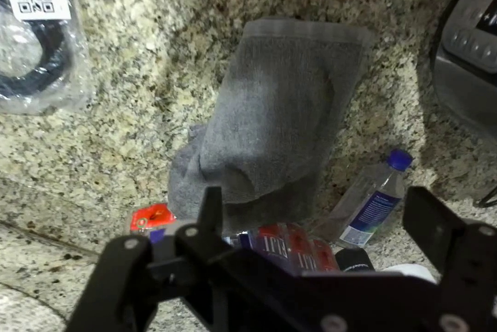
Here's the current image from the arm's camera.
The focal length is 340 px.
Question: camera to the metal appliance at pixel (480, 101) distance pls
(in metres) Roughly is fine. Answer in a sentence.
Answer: Seen from the camera, the metal appliance at pixel (480, 101) lies at a depth of 0.34 m.

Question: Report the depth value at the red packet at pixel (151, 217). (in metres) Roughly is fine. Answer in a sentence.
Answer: In camera coordinates, the red packet at pixel (151, 217) has a depth of 0.49 m.

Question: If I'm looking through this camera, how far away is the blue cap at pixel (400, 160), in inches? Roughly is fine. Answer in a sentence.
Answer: The distance between the lens and the blue cap at pixel (400, 160) is 19 in.

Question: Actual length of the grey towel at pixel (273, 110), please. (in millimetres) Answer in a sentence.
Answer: At its longest, the grey towel at pixel (273, 110) measures roughly 284 mm.

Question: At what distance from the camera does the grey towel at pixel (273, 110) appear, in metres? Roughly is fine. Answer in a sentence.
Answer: The depth of the grey towel at pixel (273, 110) is 0.40 m.

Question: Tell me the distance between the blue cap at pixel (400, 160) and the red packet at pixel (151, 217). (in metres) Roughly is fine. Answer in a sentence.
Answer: The distance from the blue cap at pixel (400, 160) to the red packet at pixel (151, 217) is 0.37 m.

